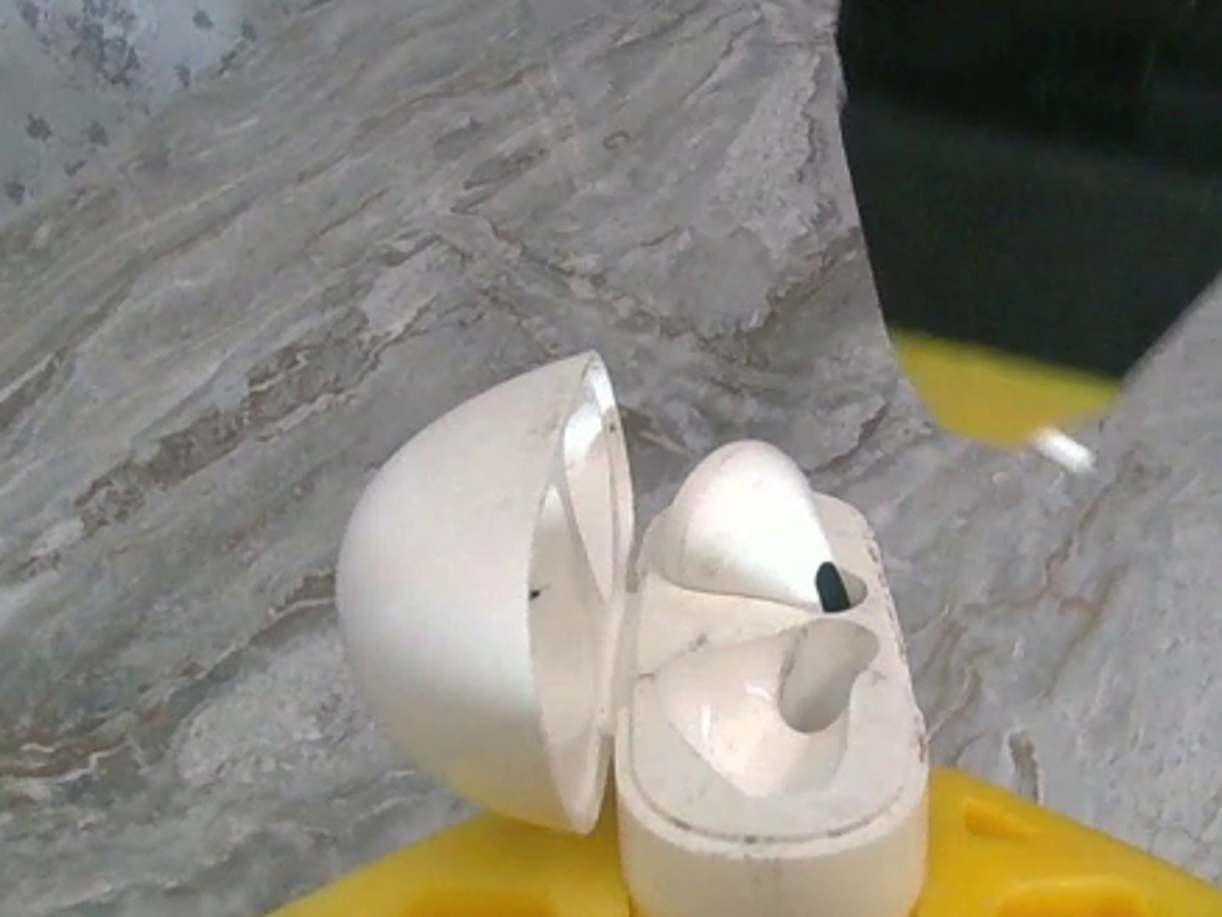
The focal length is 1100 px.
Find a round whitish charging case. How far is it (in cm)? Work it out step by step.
Position in the image: (706, 677)
Endpoints: (425, 428), (910, 912)
Apparent size = √((910 − 425)² + (912 − 428)²) = 685 px
Real size ≈ 4.5 cm
Depth = focal length × real size / apparent size = 1100 × 4.5 / 685 = 7.2 cm
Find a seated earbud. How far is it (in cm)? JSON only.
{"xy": [736, 532], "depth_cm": 8.6}
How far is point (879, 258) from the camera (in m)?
0.156
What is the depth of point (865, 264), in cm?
40.4
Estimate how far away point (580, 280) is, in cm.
41.9
